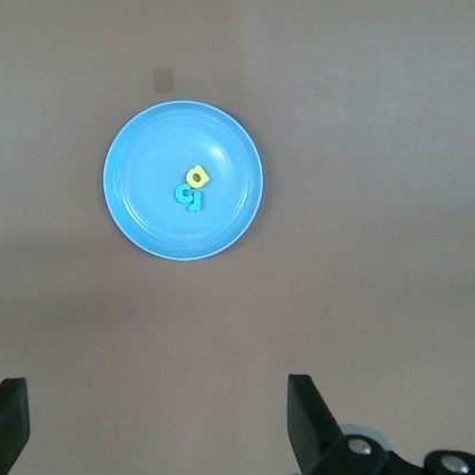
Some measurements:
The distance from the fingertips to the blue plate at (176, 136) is 42.3 cm.
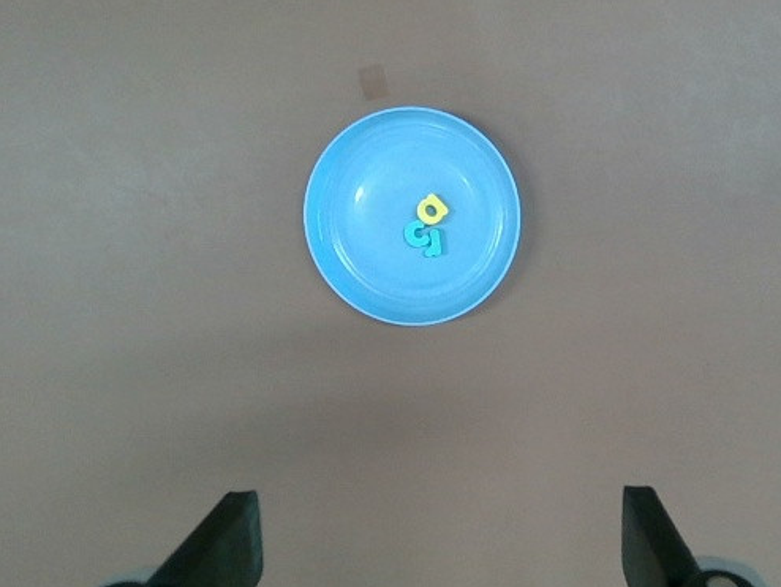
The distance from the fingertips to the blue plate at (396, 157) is 43.8 cm.
